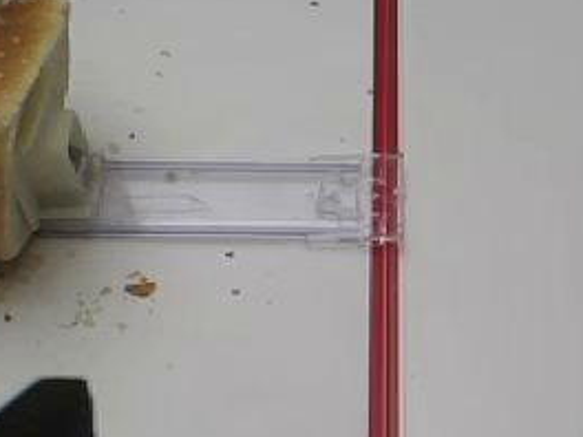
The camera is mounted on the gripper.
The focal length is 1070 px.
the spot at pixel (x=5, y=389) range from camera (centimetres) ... 37.6
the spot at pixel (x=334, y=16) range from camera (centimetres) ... 46.6
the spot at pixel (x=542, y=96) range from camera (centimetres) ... 43.5
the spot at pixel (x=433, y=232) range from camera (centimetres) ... 40.1
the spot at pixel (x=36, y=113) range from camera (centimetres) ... 35.5
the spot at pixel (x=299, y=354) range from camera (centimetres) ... 37.6
